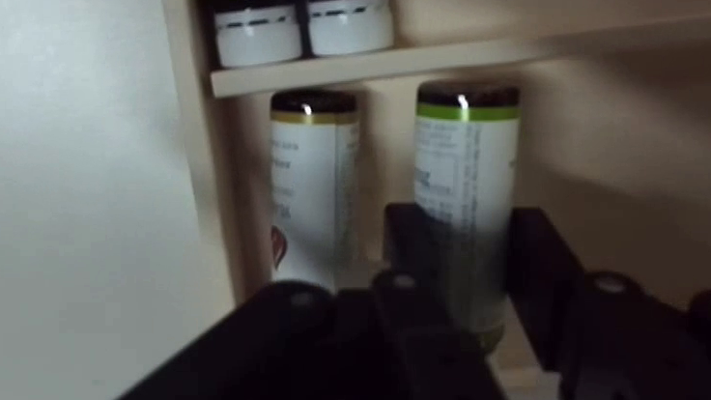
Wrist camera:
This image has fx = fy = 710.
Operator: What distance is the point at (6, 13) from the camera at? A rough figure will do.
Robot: About 19 cm.
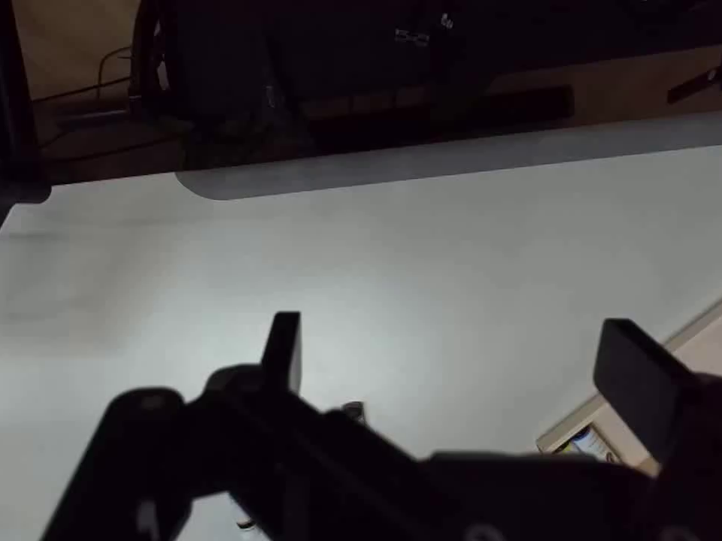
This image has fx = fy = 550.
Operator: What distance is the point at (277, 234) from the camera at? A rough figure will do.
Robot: About 57 cm.
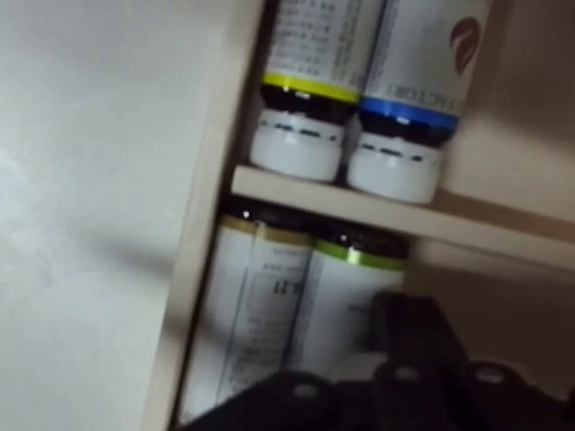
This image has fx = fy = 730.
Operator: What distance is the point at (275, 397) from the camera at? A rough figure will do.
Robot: About 12 cm.
